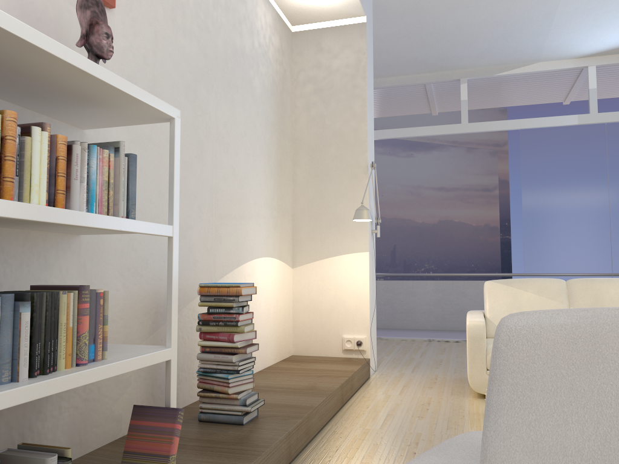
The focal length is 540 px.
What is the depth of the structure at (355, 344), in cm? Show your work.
Opposite edges: (342, 343), (365, 343)
True span ≈ 20.1 cm
Span in pixels = 365 − 342 = 23 px
Distance = focal length × true span / span in pixels = 540 × 20.1 / 23 = 471.9 cm
